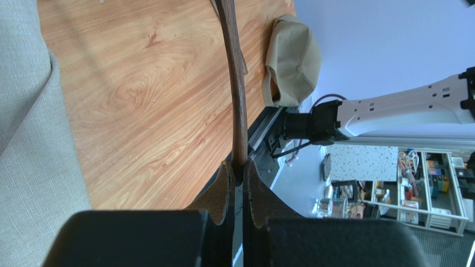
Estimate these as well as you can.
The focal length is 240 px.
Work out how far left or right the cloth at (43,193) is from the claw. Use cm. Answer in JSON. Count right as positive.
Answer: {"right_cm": -13.9}
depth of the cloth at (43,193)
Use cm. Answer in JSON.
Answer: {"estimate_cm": 16.9}
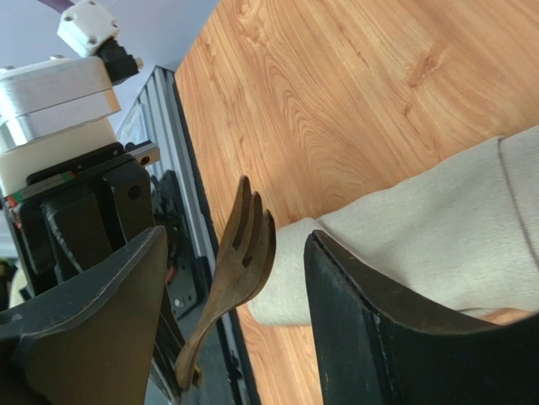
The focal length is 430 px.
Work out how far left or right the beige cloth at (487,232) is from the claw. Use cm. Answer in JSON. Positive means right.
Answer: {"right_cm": 13.6}
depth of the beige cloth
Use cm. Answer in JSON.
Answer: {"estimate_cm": 22.8}
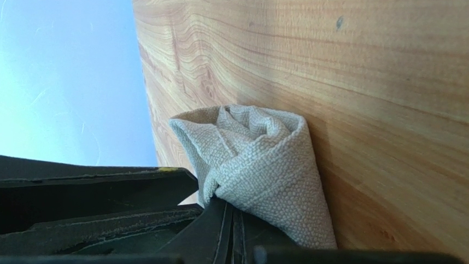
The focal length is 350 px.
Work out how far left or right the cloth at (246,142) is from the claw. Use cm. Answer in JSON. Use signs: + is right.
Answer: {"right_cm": 0.5}
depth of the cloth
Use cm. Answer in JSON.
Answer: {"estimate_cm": 11.0}
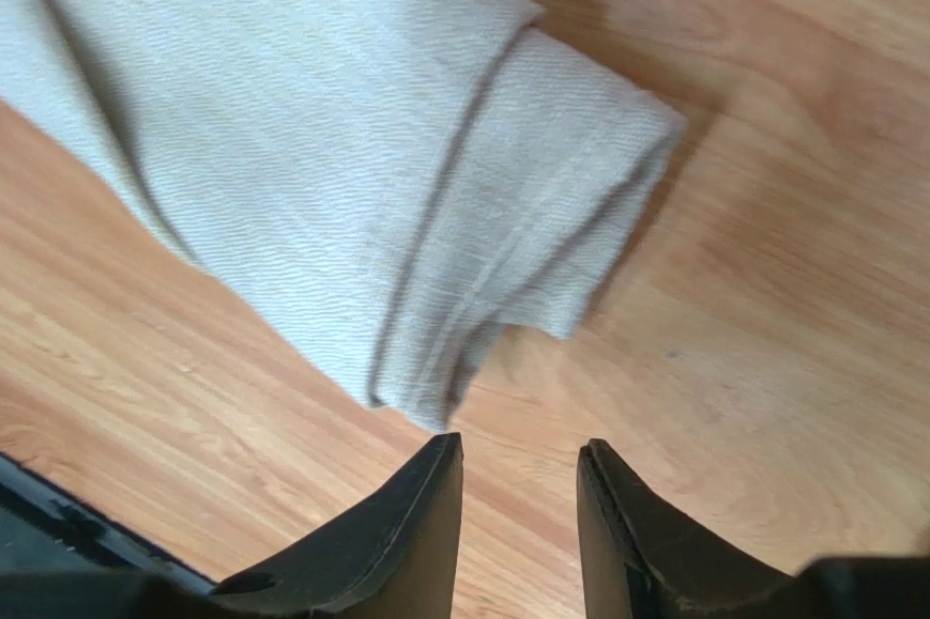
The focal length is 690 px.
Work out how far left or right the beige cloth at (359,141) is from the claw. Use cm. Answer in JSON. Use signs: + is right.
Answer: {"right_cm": -3.1}
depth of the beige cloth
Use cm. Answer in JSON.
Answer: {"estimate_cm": 13.6}
